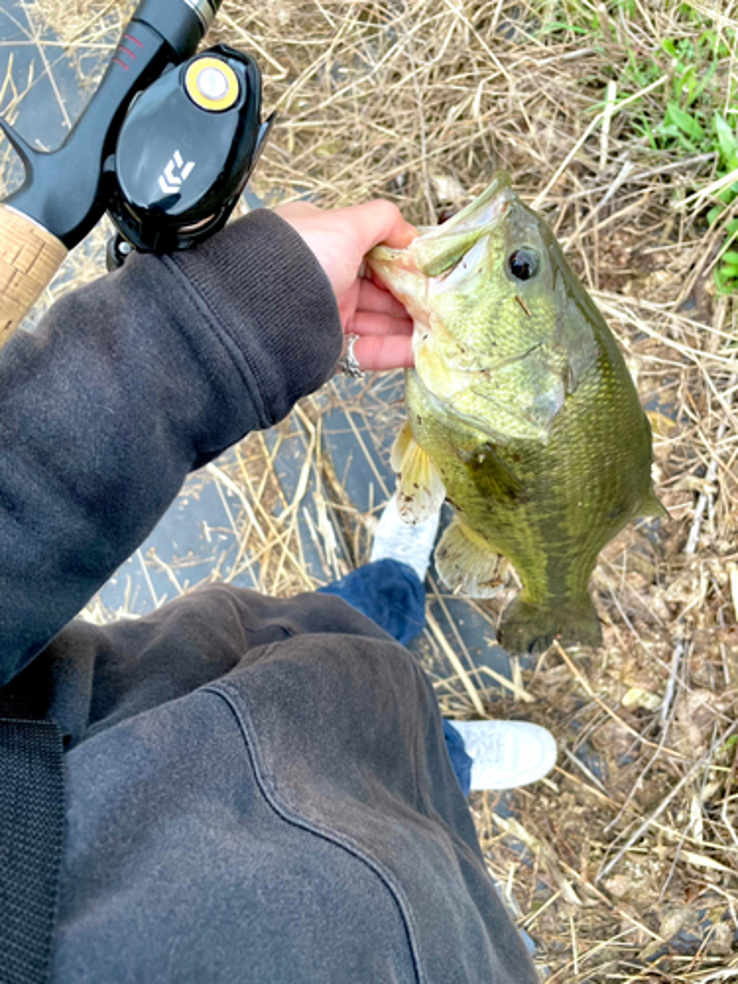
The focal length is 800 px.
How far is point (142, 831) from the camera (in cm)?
30.2
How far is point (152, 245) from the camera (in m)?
0.347
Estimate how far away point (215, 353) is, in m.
0.350
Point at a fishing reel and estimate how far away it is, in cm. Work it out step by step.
Location: (185, 154)
Opposite edges: (113, 268), (241, 52)
Size in pixels = sqrt((241 - 113)^2 + (268 - 52)^2) = 251 px
Physical size ≈ 10.5 cm
Distance = focal length * physical size / size in pixels = 800 * 10.5 / 251 = 33.5 cm
